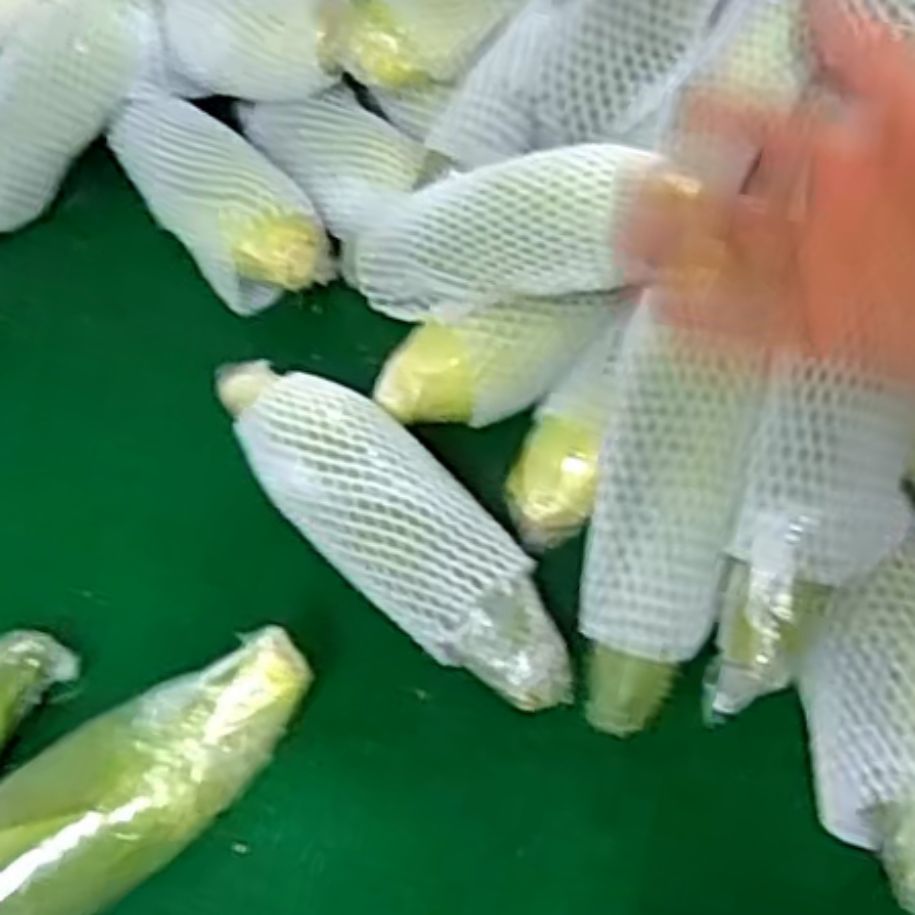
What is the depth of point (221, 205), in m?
0.724
